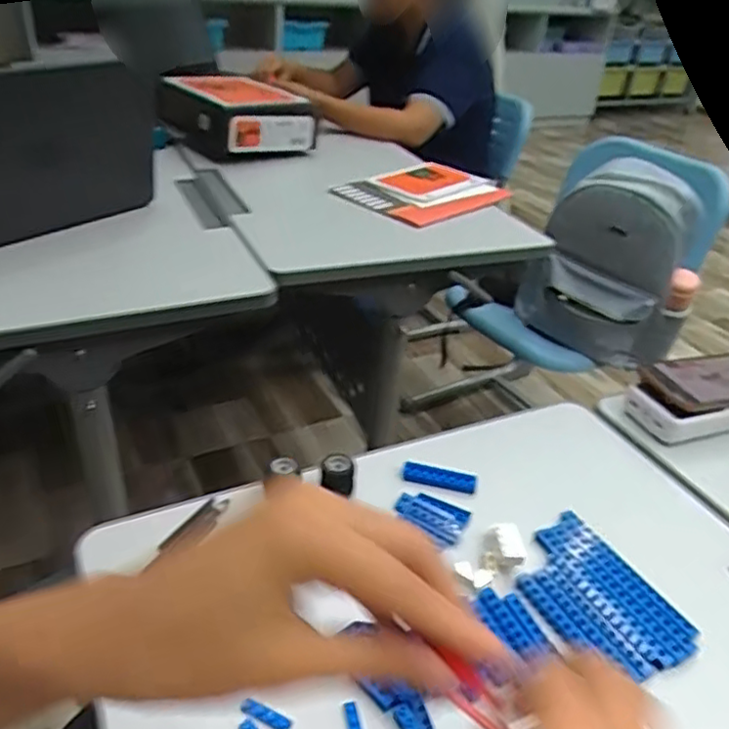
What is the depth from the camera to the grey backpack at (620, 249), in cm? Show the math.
Edge pixels: (664, 168), (575, 351)
Physical size across the view ~ 38.8 cm
Size in pixels = sqrt((664 - 575)**2 + (351 - 168)**2) = 203 px
Focal length ~ 660 px
Depth = focal length * physical size / size in pixels = 660 * 38.8 / 203 = 126.1 cm
